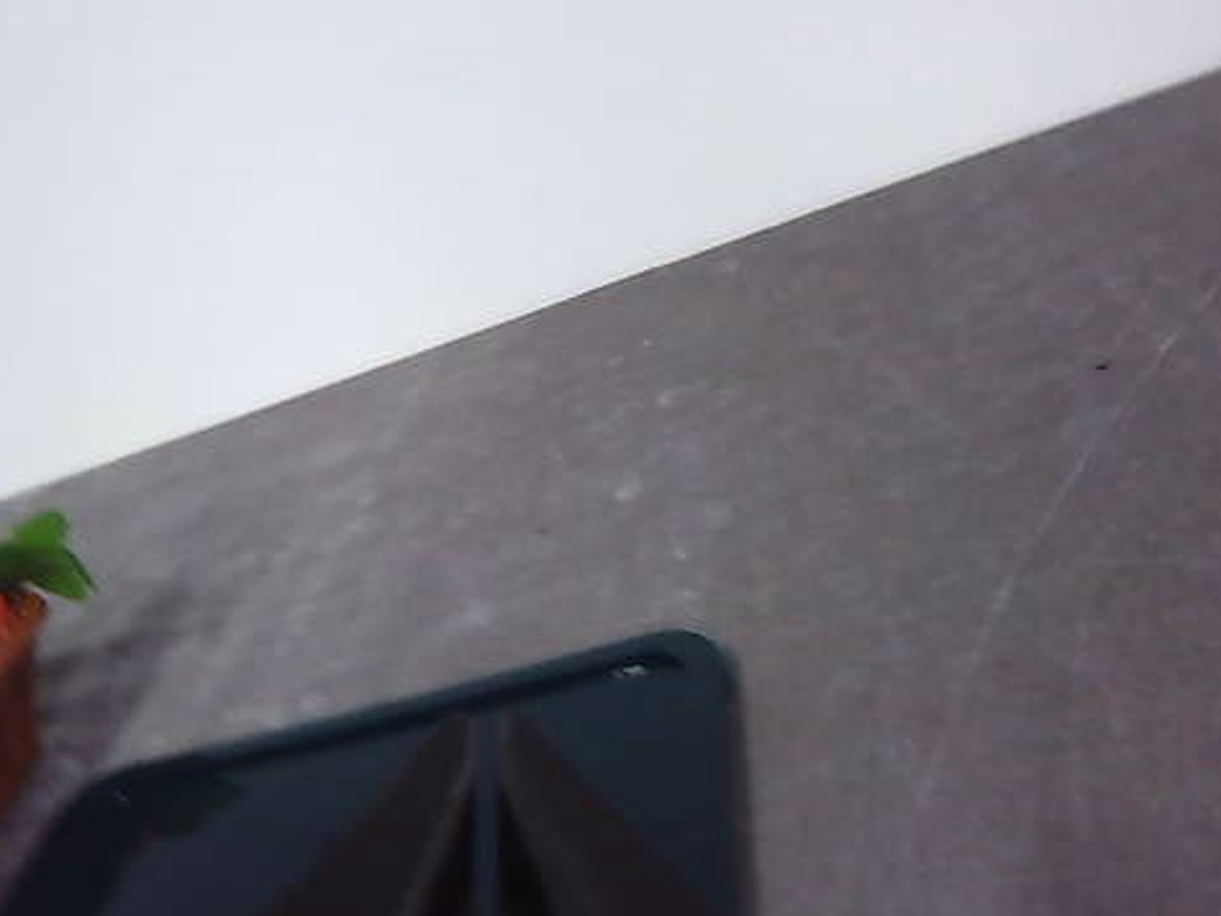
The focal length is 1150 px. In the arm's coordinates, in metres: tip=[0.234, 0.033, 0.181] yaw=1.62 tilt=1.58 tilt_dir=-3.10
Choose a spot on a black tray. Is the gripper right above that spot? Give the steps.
Black tray: pixel (652, 706)
Going straight down, the gripper lands: below the picture
Error right in the picture ≈ -0.007 m
Error up in the picture ≈ 0.211 m
Picture right, in the arm's axes = (cos(yaw), sin(yaw)) = (cos(1.62), sin(1.62)) = (-0.049, 0.999)
Picture up, in the arm's axes = (-sin(yaw), cos(yaw)) = (-0.999, -0.049)
Move = error right × picture right + error up × picture up = -0.007 × (-0.049, 0.999) + 0.211 × (-0.999, -0.049) = (-0.210, -0.017) m
New position = tip + move = (0.234, 0.033) + (-0.210, -0.017) = (0.024, 0.016) m
Distance to move = √((-0.210)² + (-0.017)²) = 0.211 m
Lined up (within 0.02 m)? 0.211 ≥ 0.02, so no
